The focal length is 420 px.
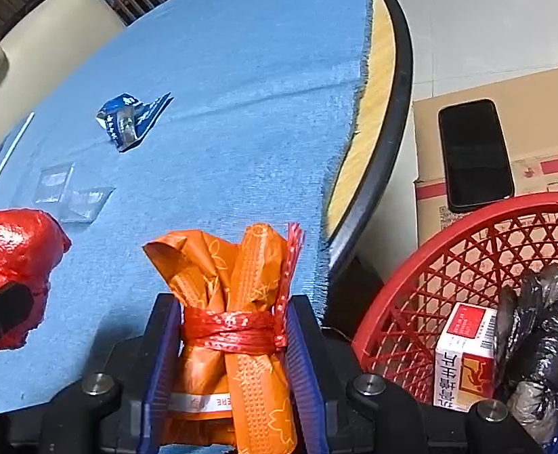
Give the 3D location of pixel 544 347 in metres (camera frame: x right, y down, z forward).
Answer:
(0.163, 0.075, 0.208)

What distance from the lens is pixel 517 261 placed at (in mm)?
270

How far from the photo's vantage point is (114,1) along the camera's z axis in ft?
7.20

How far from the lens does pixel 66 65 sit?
0.92m

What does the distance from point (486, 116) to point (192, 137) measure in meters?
0.34

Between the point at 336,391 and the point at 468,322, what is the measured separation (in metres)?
0.22

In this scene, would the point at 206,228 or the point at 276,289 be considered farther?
the point at 206,228

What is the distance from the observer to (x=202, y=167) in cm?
34.6

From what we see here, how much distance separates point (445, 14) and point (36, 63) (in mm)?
1384

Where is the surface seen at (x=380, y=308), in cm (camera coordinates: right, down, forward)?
(6.4, 5.1, 25.0)

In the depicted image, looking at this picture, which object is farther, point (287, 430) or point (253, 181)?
point (253, 181)

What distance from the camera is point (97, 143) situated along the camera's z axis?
492 mm

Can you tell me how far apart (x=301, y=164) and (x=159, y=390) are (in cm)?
22.1

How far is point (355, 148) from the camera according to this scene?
0.886 feet

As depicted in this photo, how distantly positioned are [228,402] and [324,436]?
0.04m

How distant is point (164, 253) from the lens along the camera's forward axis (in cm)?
12.3

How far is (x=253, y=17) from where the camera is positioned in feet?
1.57

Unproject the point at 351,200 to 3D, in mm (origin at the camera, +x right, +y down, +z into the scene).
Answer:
(44, -15, 247)

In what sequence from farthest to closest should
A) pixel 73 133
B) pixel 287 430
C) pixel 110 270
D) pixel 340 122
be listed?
pixel 73 133 > pixel 110 270 > pixel 340 122 > pixel 287 430

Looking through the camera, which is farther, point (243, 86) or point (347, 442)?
point (243, 86)

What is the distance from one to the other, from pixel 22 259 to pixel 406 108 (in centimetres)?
30.2

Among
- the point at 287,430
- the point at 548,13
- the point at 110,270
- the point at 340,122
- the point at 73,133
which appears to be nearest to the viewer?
the point at 287,430

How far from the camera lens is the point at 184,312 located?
0.371 feet
